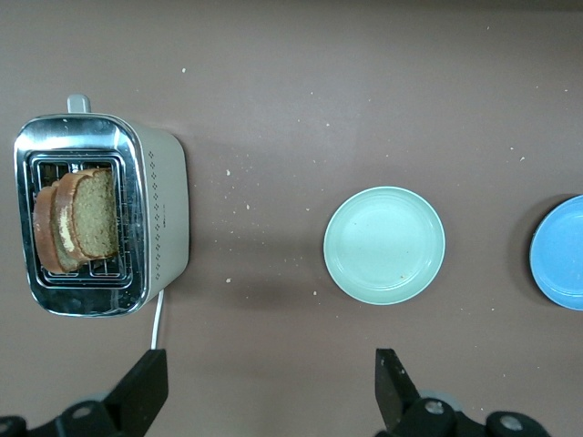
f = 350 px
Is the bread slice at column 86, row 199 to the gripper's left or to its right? left
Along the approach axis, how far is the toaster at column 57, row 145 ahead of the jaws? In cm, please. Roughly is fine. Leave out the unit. 25
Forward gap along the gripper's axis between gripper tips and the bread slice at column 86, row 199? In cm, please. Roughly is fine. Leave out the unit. 23
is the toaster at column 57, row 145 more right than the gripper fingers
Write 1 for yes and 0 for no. 0
